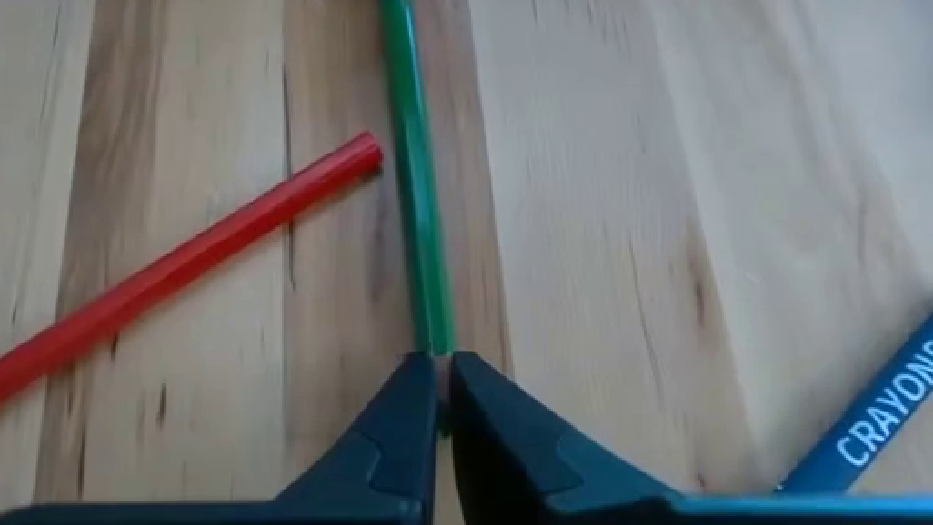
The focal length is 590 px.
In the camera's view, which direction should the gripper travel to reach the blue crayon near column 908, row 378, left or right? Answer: right
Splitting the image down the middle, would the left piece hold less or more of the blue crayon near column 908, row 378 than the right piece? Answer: less
